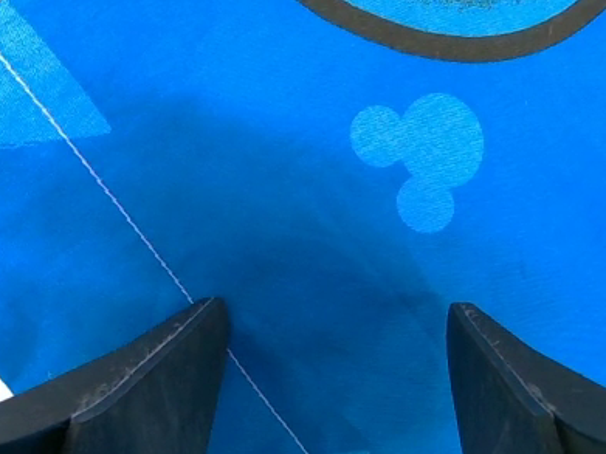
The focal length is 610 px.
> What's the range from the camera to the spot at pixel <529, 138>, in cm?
About 15.9 centimetres from the camera.
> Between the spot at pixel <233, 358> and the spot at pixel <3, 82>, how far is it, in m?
Close to 0.079 metres.
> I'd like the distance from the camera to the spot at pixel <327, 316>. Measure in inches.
That's 6.0 inches.
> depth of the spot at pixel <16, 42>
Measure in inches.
Approximately 5.2 inches.
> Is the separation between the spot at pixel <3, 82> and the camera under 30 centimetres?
Yes
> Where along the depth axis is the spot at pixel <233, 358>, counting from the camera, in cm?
15.1 centimetres, roughly.
